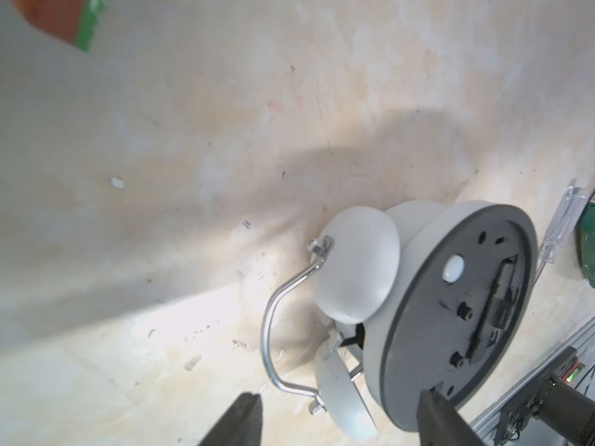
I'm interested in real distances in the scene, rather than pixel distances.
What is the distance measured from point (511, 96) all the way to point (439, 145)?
69 millimetres

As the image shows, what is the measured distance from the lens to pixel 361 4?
117 mm

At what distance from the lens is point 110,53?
9.1 centimetres

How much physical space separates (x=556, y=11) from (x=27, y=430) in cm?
33.5

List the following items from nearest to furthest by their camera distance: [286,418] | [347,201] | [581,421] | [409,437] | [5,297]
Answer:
[5,297] < [347,201] < [286,418] < [409,437] < [581,421]

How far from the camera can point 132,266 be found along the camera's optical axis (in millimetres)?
108

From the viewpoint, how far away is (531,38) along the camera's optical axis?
166mm

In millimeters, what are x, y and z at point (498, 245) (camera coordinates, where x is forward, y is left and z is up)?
(119, -94, -10)

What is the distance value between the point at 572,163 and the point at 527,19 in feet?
0.496

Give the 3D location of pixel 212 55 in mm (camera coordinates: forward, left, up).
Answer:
(101, 28, 52)

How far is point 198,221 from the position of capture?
0.113 meters

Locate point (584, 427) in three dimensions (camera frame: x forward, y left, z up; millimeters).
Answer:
(292, -360, -239)

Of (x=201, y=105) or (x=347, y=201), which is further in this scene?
(x=347, y=201)

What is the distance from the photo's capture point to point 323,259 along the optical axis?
0.370 feet

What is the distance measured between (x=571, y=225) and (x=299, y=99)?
296 millimetres

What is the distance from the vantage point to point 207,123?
10.6cm

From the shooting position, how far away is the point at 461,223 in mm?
103

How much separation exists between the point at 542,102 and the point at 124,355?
288 millimetres

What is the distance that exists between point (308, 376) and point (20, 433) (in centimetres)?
11.7

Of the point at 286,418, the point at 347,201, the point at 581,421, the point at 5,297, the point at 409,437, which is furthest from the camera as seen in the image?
the point at 581,421

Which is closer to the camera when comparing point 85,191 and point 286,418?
point 85,191

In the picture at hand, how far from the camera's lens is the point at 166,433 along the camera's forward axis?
5.14 inches

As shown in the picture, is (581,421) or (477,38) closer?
(477,38)
